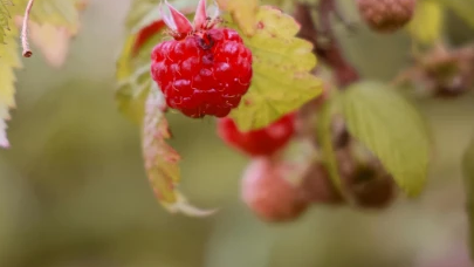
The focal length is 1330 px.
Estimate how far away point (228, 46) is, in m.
0.239
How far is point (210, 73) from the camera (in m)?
0.235
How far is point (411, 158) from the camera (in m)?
0.283
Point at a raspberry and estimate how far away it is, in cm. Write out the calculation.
Pixel: (201, 66)
Edge pixels: (171, 6), (226, 115)
Span in the image = sqrt((226 - 171)^2 + (115 - 6)^2) = 122 px
Physical span ≈ 2.2 cm
Depth = focal length * physical span / span in the image = 1330 * 2.2 / 122 = 24.0 cm
